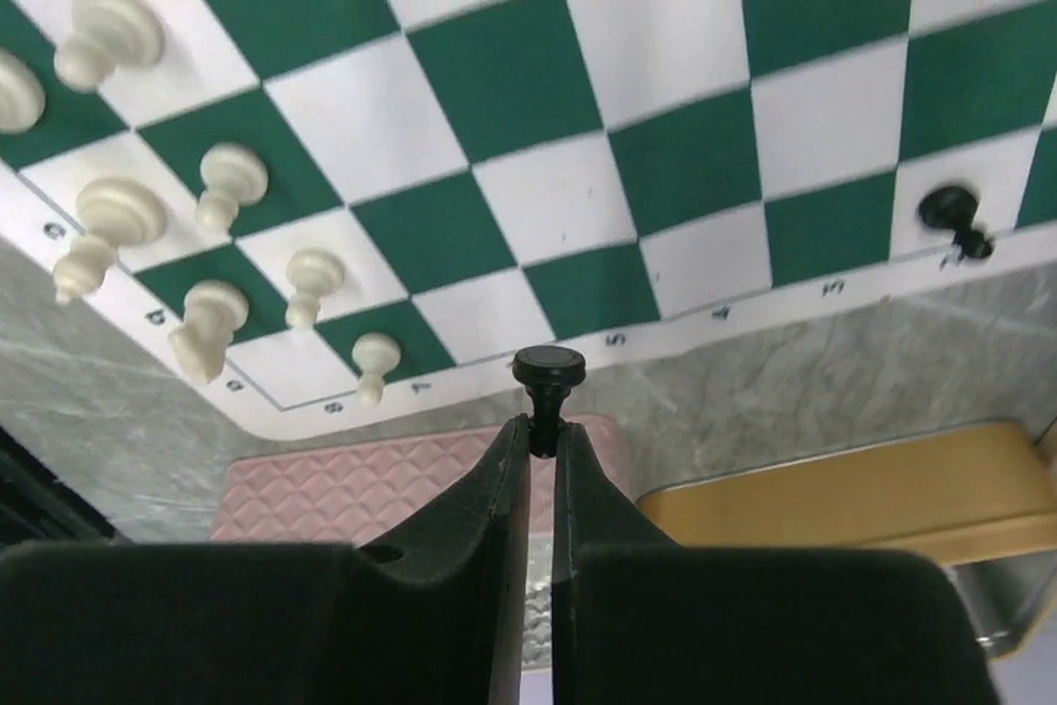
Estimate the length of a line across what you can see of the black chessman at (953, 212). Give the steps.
Real span ≈ 2.4 cm
Edge pixels: (931, 191), (993, 251)
Apparent span = √((993 - 931)² + (251 - 191)²) = 86 px
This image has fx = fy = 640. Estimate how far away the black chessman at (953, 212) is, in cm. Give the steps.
Distance from the camera = focal length × real span / apparent span = 640 × 2.4 / 86 = 17.9 cm
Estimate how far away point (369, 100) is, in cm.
15.3
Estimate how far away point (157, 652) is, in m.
0.030
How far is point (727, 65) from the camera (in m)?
0.151
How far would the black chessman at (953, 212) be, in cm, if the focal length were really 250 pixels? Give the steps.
Distance from the camera = focal length × real span / apparent span = 250 × 2.4 / 86 = 7.0 cm
